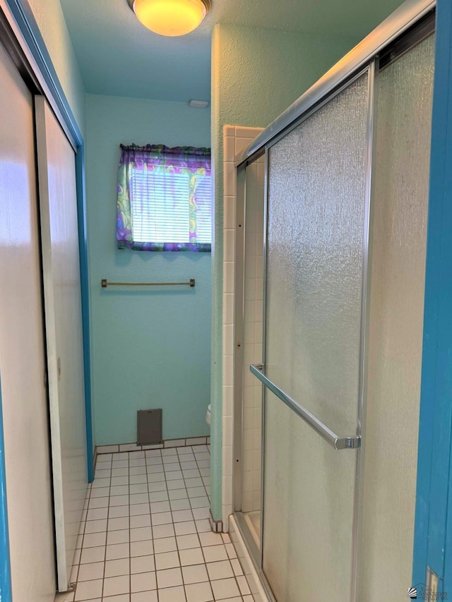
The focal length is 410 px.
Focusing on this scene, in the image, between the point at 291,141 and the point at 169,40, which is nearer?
the point at 291,141

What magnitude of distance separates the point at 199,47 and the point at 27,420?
1.88 m

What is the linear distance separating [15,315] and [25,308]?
0.39 feet

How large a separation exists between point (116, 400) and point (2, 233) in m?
2.04

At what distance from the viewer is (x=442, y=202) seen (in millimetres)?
611

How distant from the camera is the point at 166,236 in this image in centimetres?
284

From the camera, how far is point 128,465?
272 centimetres

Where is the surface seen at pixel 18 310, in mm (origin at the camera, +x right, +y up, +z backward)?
(-598, -28, -1165)

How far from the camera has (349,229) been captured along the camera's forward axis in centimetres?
102

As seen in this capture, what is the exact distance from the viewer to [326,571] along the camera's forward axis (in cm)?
114

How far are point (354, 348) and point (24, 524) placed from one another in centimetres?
104

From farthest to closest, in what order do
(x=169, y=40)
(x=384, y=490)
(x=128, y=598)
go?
(x=169, y=40)
(x=128, y=598)
(x=384, y=490)

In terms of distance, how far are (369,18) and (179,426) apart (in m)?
2.69

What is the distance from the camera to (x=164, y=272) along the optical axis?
113 inches

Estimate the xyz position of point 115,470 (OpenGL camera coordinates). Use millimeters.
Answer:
(-724, -1110, -2654)

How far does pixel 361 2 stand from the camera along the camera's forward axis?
67.1 inches

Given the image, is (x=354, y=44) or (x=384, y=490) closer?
(x=384, y=490)

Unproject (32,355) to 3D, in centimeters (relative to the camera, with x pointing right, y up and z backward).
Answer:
(-63, -18, -132)

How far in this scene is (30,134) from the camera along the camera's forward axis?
1.35m

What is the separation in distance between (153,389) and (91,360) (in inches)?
19.3

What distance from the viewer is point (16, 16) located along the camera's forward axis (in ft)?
3.31

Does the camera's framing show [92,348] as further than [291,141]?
Yes

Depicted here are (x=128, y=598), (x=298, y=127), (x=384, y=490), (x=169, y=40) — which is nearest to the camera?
(x=384, y=490)
